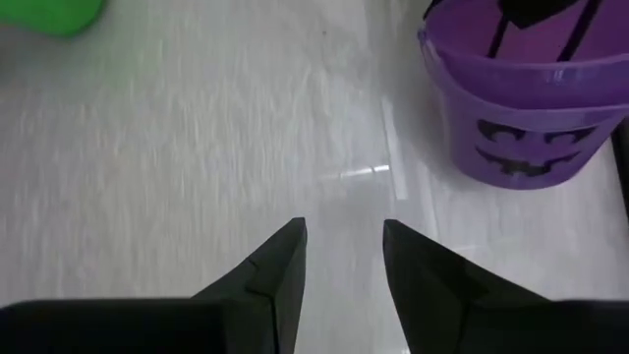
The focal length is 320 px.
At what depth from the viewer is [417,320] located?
0.082 meters

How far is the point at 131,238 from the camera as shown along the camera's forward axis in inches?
14.59

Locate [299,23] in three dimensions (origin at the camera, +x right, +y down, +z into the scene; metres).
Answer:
(-0.020, -0.176, 0.360)

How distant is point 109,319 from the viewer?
3.5 centimetres

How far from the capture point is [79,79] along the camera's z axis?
1.292 ft

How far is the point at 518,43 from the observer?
0.218 metres

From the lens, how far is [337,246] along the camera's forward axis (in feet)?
1.109

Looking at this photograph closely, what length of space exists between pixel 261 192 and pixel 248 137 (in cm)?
6.4

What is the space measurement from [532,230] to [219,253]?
12.80 inches

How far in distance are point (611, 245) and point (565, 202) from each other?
2.21 inches

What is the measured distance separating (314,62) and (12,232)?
0.424 m

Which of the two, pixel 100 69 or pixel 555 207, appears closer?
pixel 555 207

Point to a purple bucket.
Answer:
[520,117]

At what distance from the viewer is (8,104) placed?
0.405 metres

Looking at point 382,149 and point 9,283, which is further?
point 9,283

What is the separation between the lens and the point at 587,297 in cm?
30.3

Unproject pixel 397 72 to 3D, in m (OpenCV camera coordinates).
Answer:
(0.086, -0.114, 0.341)
